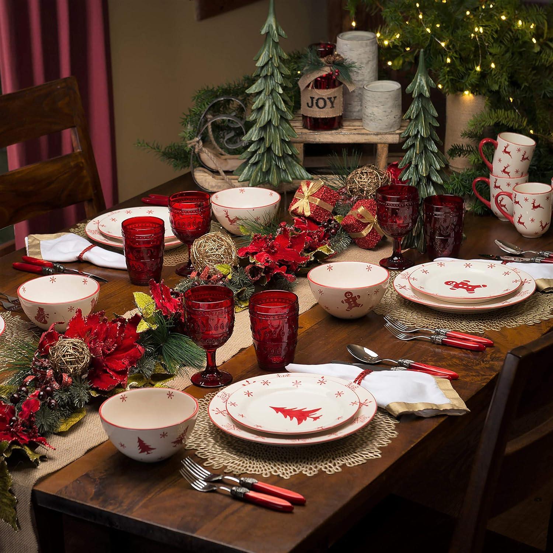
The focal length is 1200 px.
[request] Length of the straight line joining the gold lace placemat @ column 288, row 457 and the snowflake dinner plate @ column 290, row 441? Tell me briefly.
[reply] Around 0.03 m.
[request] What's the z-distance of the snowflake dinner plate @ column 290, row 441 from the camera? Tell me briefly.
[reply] The camera is 1.89 m from the snowflake dinner plate @ column 290, row 441.
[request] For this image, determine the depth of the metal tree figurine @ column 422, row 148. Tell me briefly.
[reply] Roughly 2.88 m.
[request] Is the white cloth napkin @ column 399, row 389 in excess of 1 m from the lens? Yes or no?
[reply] yes
